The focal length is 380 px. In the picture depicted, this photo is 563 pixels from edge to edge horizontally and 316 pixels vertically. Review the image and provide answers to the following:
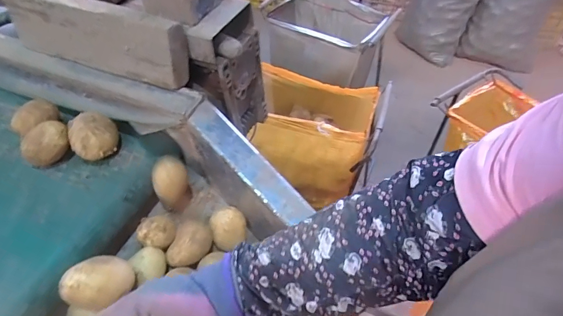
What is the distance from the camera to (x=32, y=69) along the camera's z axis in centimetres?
54.1

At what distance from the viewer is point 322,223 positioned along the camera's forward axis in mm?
325

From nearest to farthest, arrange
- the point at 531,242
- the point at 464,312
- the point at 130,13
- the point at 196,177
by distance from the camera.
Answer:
the point at 531,242 → the point at 464,312 → the point at 130,13 → the point at 196,177

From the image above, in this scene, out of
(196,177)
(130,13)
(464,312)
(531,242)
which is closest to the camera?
(531,242)

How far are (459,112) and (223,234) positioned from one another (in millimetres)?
584

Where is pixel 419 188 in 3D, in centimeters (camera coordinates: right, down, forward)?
(10.5, 2.4, 28.8)

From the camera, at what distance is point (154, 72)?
1.587 feet

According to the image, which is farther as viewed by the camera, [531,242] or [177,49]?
[177,49]

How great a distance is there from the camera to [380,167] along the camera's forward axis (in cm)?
160.7

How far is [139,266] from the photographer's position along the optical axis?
1.419 feet

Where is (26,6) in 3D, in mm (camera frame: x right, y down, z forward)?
(-350, -208, 519)

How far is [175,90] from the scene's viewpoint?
1.615ft

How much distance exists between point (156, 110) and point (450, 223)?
1.235 feet

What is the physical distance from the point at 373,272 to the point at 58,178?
0.392 meters

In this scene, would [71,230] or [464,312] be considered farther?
[71,230]

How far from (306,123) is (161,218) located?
17.03 inches

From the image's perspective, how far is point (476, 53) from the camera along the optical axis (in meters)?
1.947

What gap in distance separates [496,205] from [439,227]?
44 millimetres

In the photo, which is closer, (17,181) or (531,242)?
(531,242)

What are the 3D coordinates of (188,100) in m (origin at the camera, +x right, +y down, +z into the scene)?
(-0.117, -0.072, 0.475)

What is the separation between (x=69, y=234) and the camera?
1.387ft

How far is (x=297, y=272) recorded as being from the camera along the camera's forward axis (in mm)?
314

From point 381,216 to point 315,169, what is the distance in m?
0.720
